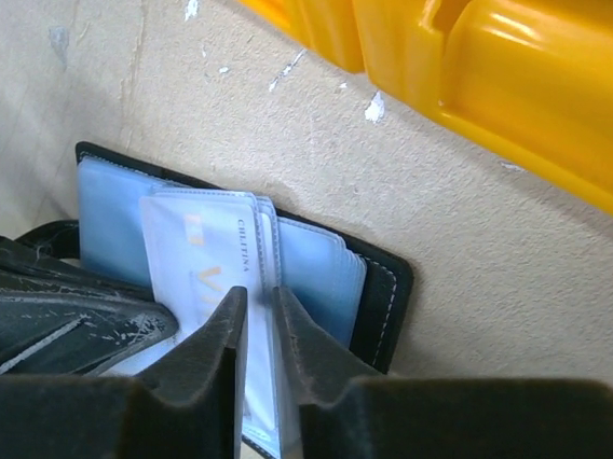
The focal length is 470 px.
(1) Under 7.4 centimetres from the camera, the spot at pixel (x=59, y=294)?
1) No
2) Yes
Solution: 1) No
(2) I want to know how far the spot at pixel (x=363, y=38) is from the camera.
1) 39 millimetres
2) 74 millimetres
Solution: 2) 74 millimetres
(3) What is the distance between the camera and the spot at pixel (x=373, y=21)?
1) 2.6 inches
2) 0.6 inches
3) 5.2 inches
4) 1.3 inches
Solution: 1) 2.6 inches
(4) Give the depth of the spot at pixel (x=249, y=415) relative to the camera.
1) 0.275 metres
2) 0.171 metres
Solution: 2) 0.171 metres
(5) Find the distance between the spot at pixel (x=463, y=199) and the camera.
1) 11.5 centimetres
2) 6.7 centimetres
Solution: 1) 11.5 centimetres
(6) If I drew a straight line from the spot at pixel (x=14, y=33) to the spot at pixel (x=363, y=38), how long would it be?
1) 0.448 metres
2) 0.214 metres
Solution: 2) 0.214 metres
